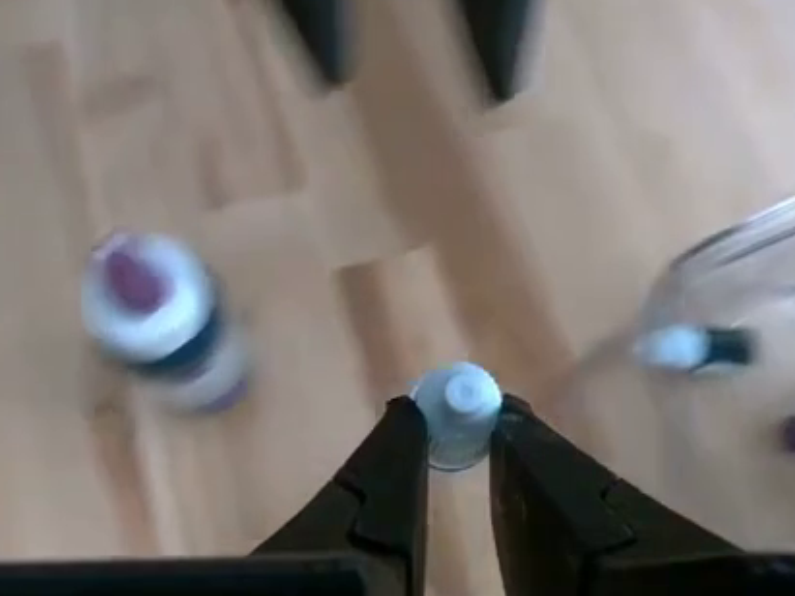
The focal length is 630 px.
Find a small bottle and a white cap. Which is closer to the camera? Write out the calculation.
Small bottle: pixel (457, 395), depth ≈ 10.0 cm
White cap: pixel (672, 347), depth ≈ 25.1 cm
Comparison: 10.0 < 25.1
Closer to the camera: small bottle
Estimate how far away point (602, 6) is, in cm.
32.7
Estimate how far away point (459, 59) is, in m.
0.305
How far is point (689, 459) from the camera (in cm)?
25.8
